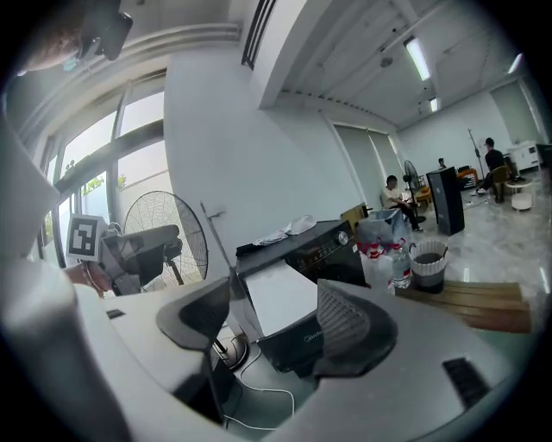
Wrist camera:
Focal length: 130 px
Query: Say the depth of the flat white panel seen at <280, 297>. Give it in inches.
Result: 13.5 in
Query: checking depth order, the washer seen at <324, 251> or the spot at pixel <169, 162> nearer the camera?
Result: the washer seen at <324, 251>
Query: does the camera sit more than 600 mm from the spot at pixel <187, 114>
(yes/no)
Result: yes
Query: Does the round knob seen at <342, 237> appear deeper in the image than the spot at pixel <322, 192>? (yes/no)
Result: no
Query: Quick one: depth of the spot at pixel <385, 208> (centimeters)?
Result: 234.0 cm
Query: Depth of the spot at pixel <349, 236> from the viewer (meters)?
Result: 0.608 m
